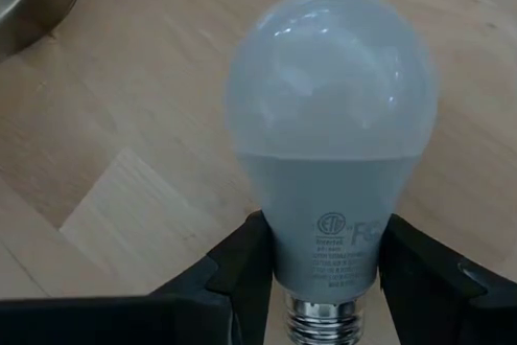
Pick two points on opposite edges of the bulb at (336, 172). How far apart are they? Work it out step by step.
Real size ≈ 4.3 cm
Opposite edges: (231, 136), (399, 194)
Size in the image = √((399 - 231)² + (194 - 136)²) = 178 px
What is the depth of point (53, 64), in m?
0.136
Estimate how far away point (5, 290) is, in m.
0.129
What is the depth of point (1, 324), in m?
0.036
